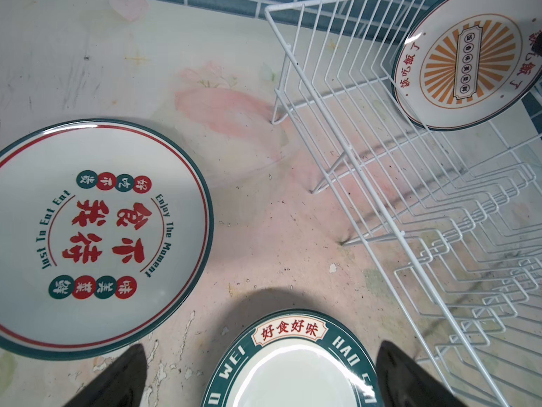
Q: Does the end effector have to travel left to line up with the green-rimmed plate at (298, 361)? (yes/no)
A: No
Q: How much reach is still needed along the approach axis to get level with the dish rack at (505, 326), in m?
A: 0.162m
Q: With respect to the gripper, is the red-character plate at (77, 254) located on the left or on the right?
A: Left
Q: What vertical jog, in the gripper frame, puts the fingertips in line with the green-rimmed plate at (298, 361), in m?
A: Down by 0.145m
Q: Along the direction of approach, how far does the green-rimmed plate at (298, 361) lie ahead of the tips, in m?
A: 0.093m
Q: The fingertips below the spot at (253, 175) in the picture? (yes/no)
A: Yes
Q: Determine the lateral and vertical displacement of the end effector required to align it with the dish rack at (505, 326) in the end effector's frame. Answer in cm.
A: Right by 34.4cm, down by 18.3cm
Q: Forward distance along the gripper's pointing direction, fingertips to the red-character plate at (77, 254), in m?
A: 0.116m
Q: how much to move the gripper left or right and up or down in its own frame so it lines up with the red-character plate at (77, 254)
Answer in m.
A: Left by 0.162m, down by 0.035m
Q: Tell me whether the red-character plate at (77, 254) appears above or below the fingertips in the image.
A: Above
